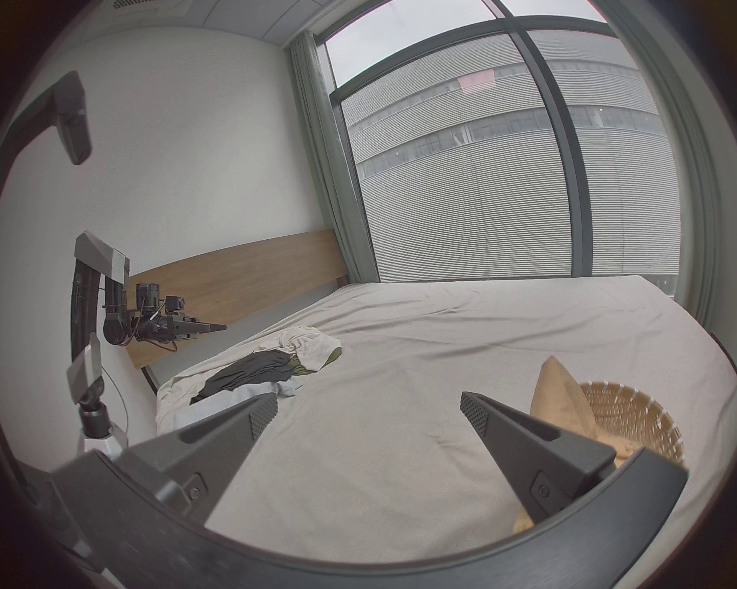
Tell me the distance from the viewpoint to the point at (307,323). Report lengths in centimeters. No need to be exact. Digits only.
98
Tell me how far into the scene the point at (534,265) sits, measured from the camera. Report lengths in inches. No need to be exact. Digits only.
37
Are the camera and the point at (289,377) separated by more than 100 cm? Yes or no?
No.
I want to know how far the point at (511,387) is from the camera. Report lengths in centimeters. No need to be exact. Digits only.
33
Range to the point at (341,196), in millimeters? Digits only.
1351
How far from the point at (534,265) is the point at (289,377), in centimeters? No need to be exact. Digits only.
133
